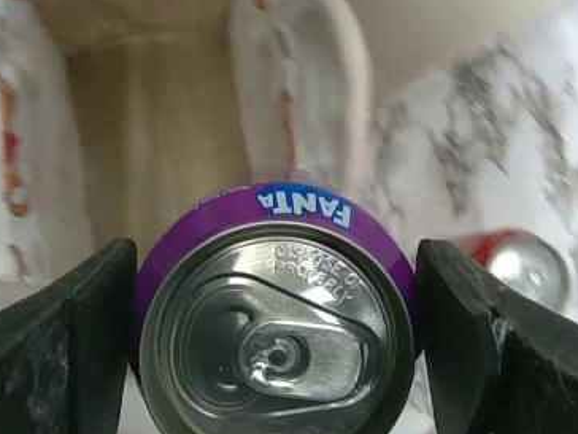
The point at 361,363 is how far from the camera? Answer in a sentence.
The camera is separated from the point at 361,363 by 123 millimeters.
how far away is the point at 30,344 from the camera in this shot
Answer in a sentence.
The depth at the point at 30,344 is 89 millimeters.
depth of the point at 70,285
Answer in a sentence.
The point at 70,285 appears at a camera distance of 112 millimeters.
